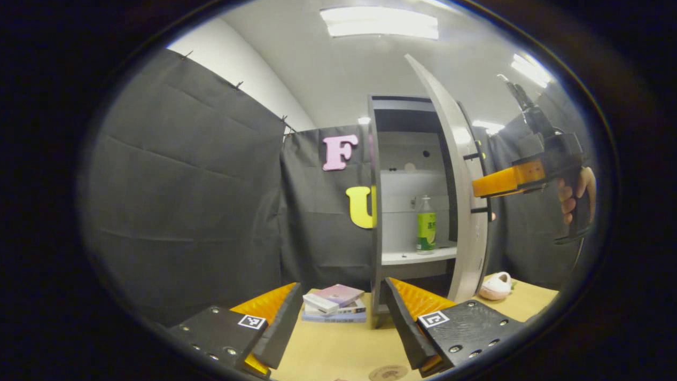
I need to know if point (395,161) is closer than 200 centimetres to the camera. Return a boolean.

true

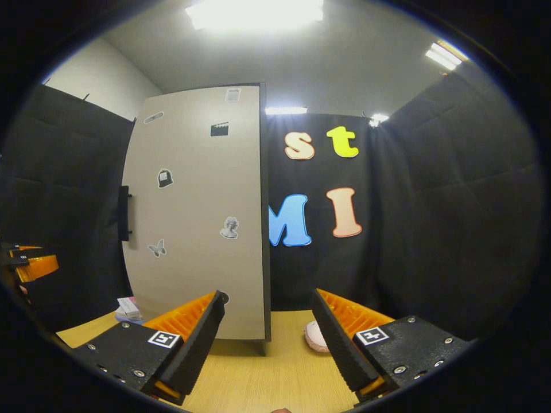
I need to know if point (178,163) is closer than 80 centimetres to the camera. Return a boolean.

true

